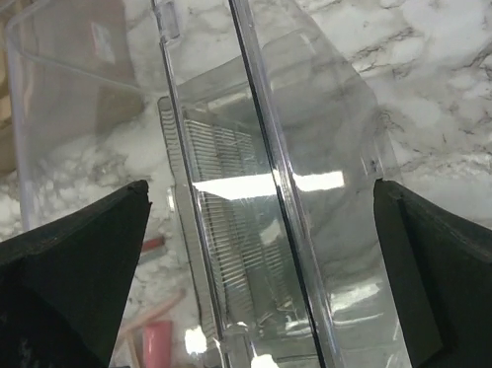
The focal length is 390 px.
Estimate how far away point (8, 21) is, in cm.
21.0
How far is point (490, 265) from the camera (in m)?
0.069
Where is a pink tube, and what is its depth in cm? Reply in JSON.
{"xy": [156, 332], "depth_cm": 49.7}
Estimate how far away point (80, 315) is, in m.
0.094
